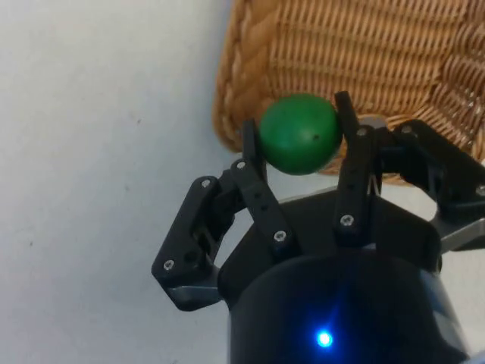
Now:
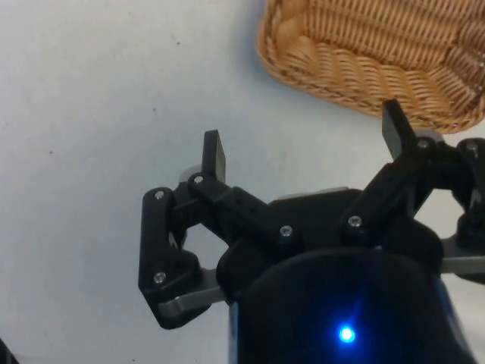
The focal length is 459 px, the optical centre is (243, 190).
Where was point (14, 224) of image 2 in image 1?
[11, 311]
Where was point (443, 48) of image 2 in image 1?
[427, 87]
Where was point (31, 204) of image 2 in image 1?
[23, 290]
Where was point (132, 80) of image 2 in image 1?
[98, 162]
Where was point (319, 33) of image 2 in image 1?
[285, 92]
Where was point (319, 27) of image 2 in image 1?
[284, 87]
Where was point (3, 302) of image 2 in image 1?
out of view
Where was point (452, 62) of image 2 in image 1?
[439, 101]
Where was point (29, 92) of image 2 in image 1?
out of view
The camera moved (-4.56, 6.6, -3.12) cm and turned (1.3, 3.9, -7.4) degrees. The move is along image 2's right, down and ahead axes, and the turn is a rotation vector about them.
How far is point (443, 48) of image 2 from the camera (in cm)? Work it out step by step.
Match in image 1: (427, 87)
Lens distortion: small
Corrected for the turn = (427, 87) rotated by (-1.3, -3.9, 7.4) degrees = (402, 122)
Parallax in y = 122 - 48 = 74 px
Pixels from centre = 122 - 190 = -68 px
Depth = (focal length * move down - pixels from centre * move ahead) / parallax = (459 * 6.6 - (-68) * (-3.12)) / 74 = (3029.4 - 212.16) / 74 = 2817.24 / 74 = 38.1 cm
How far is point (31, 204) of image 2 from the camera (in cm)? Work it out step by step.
Match in image 1: (23, 290)
Lens distortion: small
Corrected for the turn = (23, 290) rotated by (-1.3, -3.9, 7.4) degrees = (-30, 272)
Parallax in y = 272 - 204 = 68 px
Pixels from centre = 272 - 190 = 82 px
Depth = (focal length * move down - pixels from centre * move ahead) / parallax = (459 * 6.6 - 82 * (-3.12)) / 68 = (3029.4 - (-255.84)) / 68 = 3285.24 / 68 = 48.3 cm
